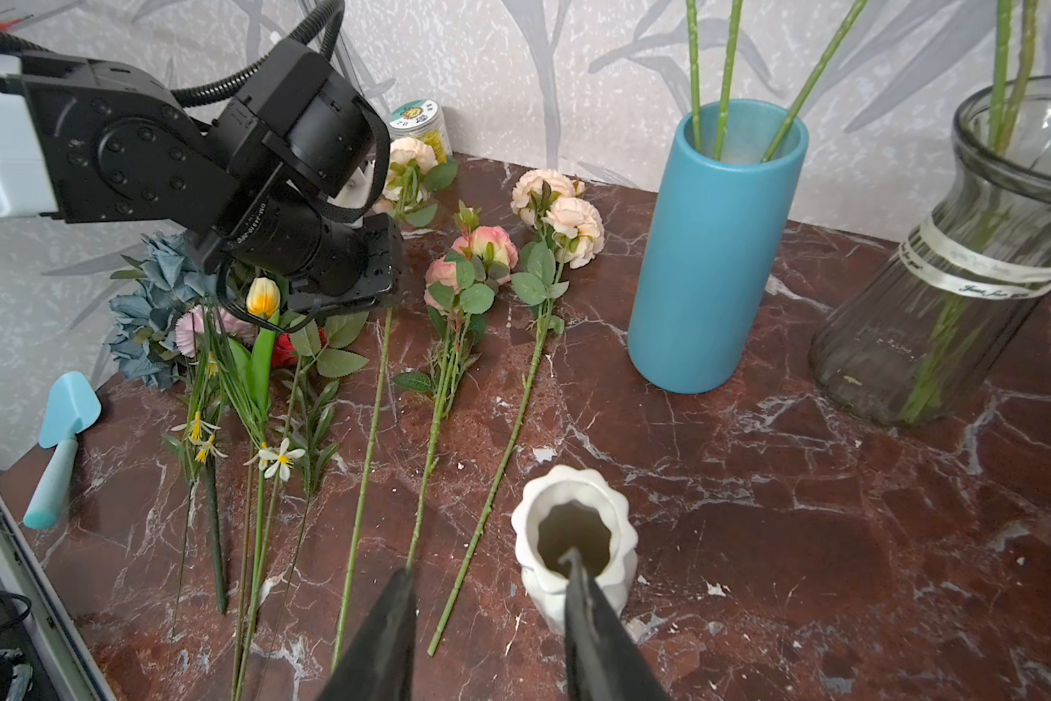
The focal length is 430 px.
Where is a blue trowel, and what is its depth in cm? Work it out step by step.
Position in the image: (73, 407)
Opposite edges: (44, 529), (82, 374)
Apparent size = sqrt((82 - 44)^2 + (529 - 374)^2) = 160 px
True size ≈ 18.6 cm
Distance from the camera = focal length * true size / apparent size = 430 * 18.6 / 160 = 50.0 cm
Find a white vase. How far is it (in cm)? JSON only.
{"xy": [568, 514], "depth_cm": 20.6}
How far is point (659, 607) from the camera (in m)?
0.314
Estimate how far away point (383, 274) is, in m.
0.352
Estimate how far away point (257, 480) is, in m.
0.439
